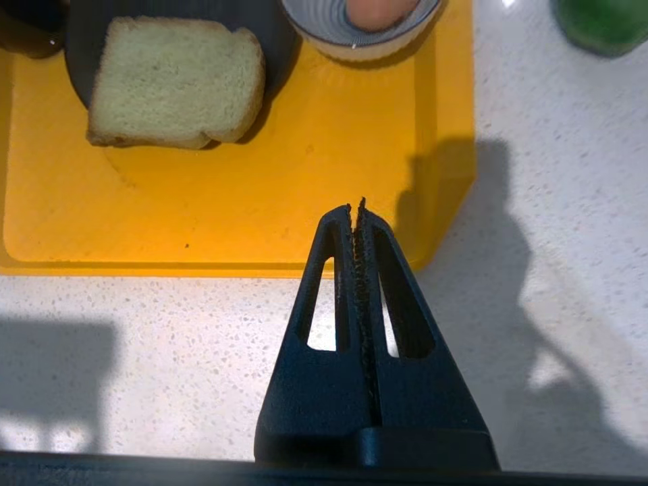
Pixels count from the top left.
Input: What's the distance from my viewpoint to the yellow tray at column 227, row 222? (Unit: centimetres) Round it. Write numbers in words.
Output: thirty-five centimetres
Input: What's the distance from my viewpoint to the spot at column 11, row 315? (Unit: centimetres) Round it. Write numbers in words.
Output: thirty-seven centimetres
Input: What's the distance from my viewpoint to the spot at column 187, row 74? (Unit: centimetres) Round it. Write numbers in words.
Output: thirty-three centimetres
Input: What's the distance from my viewpoint to the spot at column 541, row 108? (Unit: centimetres) Round it. Write numbers in words.
Output: thirty-two centimetres
Input: What's the distance from my viewpoint to the spot at column 258, row 232? (Unit: centimetres) Round it. Write numbers in words.
Output: thirty-four centimetres
Input: What's the distance from my viewpoint to the spot at column 587, row 412? (Unit: centimetres) Round it. Write numbers in words.
Output: thirty centimetres
